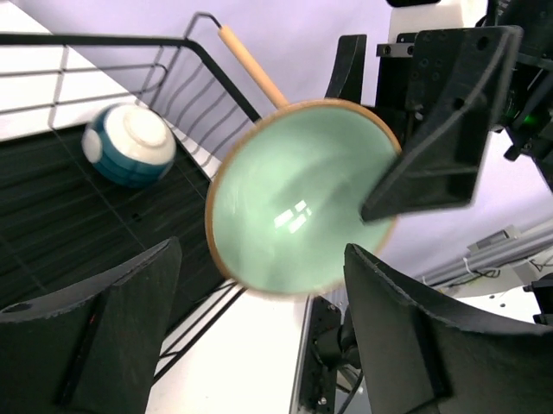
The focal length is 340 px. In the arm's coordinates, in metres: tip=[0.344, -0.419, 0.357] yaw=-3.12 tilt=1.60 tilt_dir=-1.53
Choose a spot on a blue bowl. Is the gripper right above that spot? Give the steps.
Blue bowl: pixel (130, 146)
Spot straight below the gripper: (83, 389)
Error right in the image ≈ -0.060 m, after correcting for the viewing angle (in raw pixels, the point is right of the landing spot)
Error up in the image ≈ 0.240 m
Image right, in the arm's axes = (cos(yaw), sin(yaw)) = (cos(-3.12), sin(-3.12)) = (-1.000, -0.022)
Image up, in the arm's axes = (-sin(yaw), cos(yaw)) = (0.022, -1.000)
Move = error right × image right + error up × image up = -0.060 × (-1.000, -0.022) + 0.240 × (0.022, -1.000) = (0.065, -0.239) m
Target = tip + move = (0.344, -0.419) + (0.065, -0.239) = (0.409, -0.658) m
Distance to move = √(0.065² + (-0.239)²) = 0.248 m
Lined up (within 0.02 m)? 0.248 ≥ 0.02, so no
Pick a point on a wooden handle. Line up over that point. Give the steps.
Wooden handle: pixel (227, 36)
Spot straight below the gripper: (83, 389)
Error right in the image ≈ -0.013 m, after correcting for the viewing angle (in raw pixels, the point is right of the landing spot)
Error up in the image ≈ 0.399 m
Image right, in the arm's axes = (cos(yaw), sin(yaw)) = (cos(-3.12), sin(-3.12)) = (-1.000, -0.022)
Image up, in the arm's axes = (-sin(yaw), cos(yaw)) = (0.022, -1.000)
Move = error right × image right + error up × image up = -0.013 × (-1.000, -0.022) + 0.399 × (0.022, -1.000) = (0.022, -0.399) m
Target = tip + move = (0.344, -0.419) + (0.022, -0.399) = (0.366, -0.818) m
Distance to move = √(0.022² + (-0.399)²) = 0.400 m
Already lined up (within 0.02 m)? 0.400 ≥ 0.02, so no
